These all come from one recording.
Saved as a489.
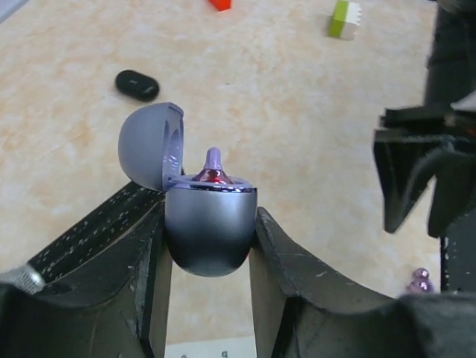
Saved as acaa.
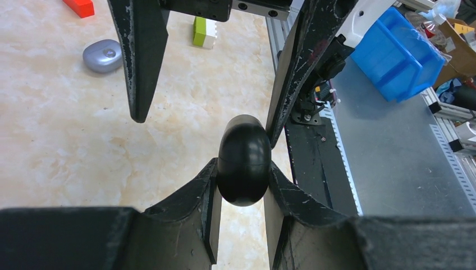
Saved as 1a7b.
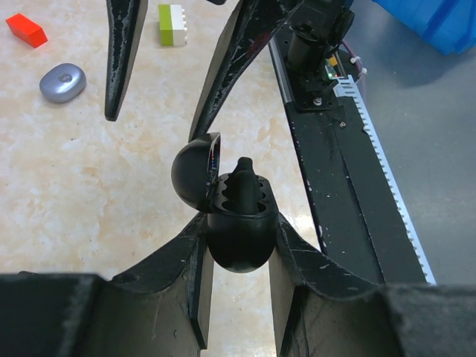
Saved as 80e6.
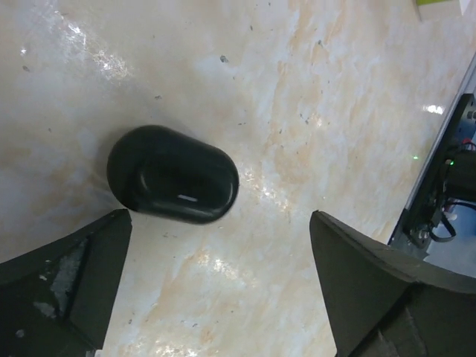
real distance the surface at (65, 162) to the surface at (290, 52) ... 5.8 inches.
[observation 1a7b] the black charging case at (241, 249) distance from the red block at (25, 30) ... 22.0 inches.
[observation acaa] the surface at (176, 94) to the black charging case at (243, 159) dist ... 13.4 inches.
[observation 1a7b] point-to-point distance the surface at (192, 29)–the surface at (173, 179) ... 20.7 inches.
